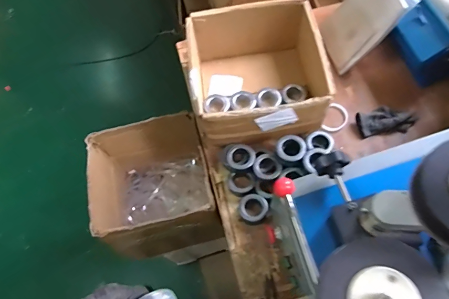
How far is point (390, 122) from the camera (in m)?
0.892
